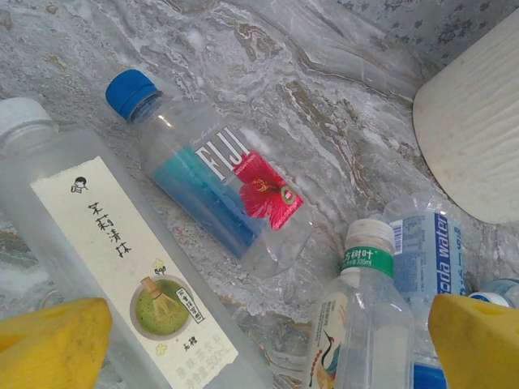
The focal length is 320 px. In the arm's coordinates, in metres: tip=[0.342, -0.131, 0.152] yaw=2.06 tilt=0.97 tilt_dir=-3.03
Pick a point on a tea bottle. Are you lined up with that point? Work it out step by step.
Tea bottle: pixel (122, 267)
Going straight down, the gripper lands at: (194, 324)
Gap right in the image ~ -0.037 m
Gap up in the image ~ 0.023 m
Image right, in the arm's axes = (cos(yaw), sin(yaw)) = (cos(2.06), sin(2.06)) = (-0.470, 0.883)
Image up, in the arm's axes = (-sin(yaw), cos(yaw)) = (-0.883, -0.470)
Move = gap right * image right + gap up * image up = -0.037 * (-0.470, 0.883) + 0.023 * (-0.883, -0.470) = (-0.003, -0.043) m
New position = tip + move = (0.342, -0.131) + (-0.003, -0.043) = (0.339, -0.174) m
Length of the move = sqrt((-0.003)**2 + (-0.043)**2) = 0.043 m
Lined up (within 0.02 m)? 0.043 >= 0.02, so no
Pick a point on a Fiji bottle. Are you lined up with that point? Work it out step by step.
Fiji bottle: pixel (219, 194)
Going straight down, the gripper lands at: (194, 324)
Gap right in the image ~ 0.010 m
Gap up in the image ~ 0.074 m
Image right, in the arm's axes = (cos(yaw), sin(yaw)) = (cos(2.06), sin(2.06)) = (-0.470, 0.883)
Image up, in the arm's axes = (-sin(yaw), cos(yaw)) = (-0.883, -0.470)
Move = gap right * image right + gap up * image up = 0.010 * (-0.470, 0.883) + 0.074 * (-0.883, -0.470) = (-0.070, -0.026) m
New position = tip + move = (0.342, -0.131) + (-0.070, -0.026) = (0.272, -0.157) m
Length of the move = sqrt((-0.070)**2 + (-0.026)**2) = 0.075 m
Lined up (within 0.02 m)? 0.075 >= 0.02, so no
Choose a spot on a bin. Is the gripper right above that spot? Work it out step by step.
Bin: pixel (478, 138)
Going straight down, the gripper lands at: (194, 324)
Gap right in the image ~ 0.283 m
Gap up in the image ~ 0.188 m
Image right, in the arm's axes = (cos(yaw), sin(yaw)) = (cos(2.06), sin(2.06)) = (-0.470, 0.883)
Image up, in the arm's axes = (-sin(yaw), cos(yaw)) = (-0.883, -0.470)
Move = gap right * image right + gap up * image up = 0.283 * (-0.470, 0.883) + 0.188 * (-0.883, -0.470) = (-0.299, 0.162) m
New position = tip + move = (0.342, -0.131) + (-0.299, 0.162) = (0.043, 0.031) m
Length of the move = sqrt((-0.299)**2 + 0.162**2) = 0.340 m
Lined up (within 0.02 m)? 0.340 >= 0.02, so no
